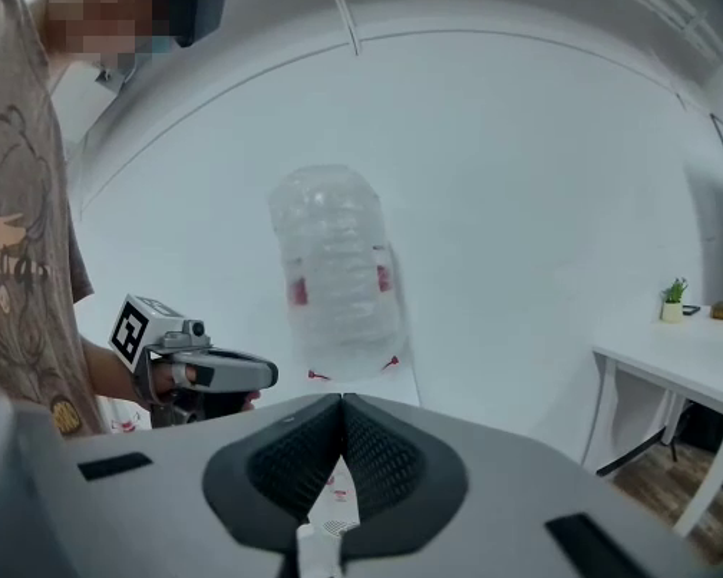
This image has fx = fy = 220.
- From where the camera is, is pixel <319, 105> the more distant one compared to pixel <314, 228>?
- Yes
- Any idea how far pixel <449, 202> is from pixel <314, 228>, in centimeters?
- Around 47.1 centimeters
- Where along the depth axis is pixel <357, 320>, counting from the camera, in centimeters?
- Around 45.3 centimeters
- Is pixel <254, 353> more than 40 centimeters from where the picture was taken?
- Yes
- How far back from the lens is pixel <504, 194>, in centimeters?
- Around 63.1 centimeters
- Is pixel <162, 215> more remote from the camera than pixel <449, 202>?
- Yes
